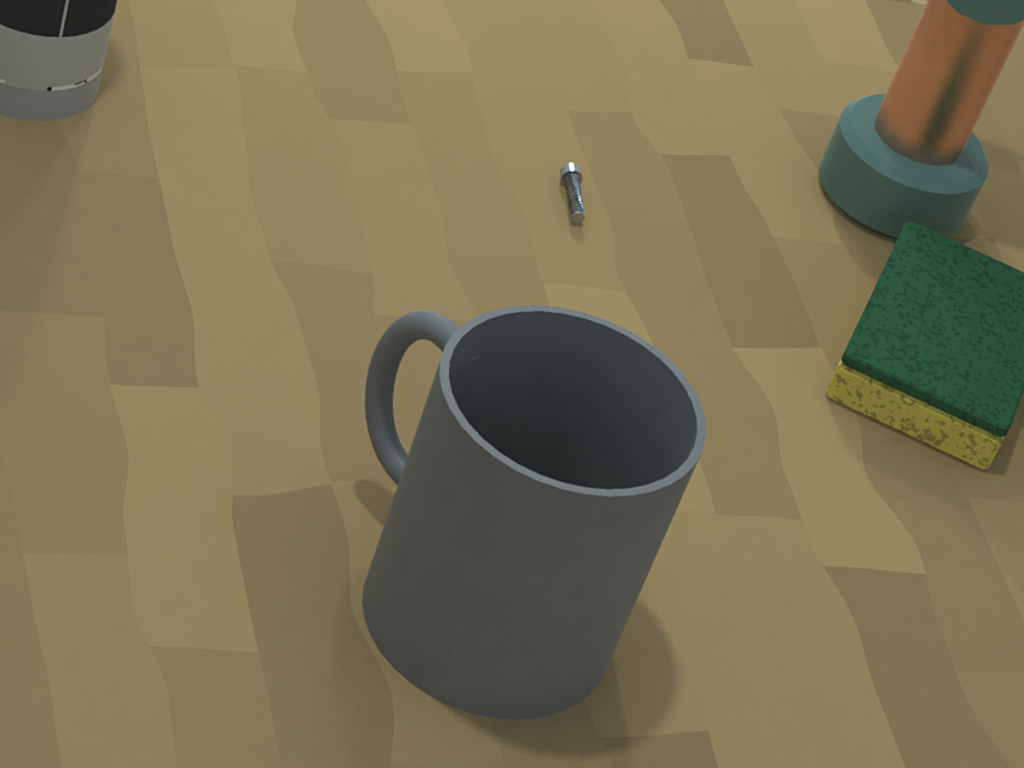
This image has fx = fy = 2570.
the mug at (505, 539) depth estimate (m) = 0.81
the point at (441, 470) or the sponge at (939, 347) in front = point at (441, 470)
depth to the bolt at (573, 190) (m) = 1.08
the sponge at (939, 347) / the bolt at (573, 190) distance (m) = 0.17
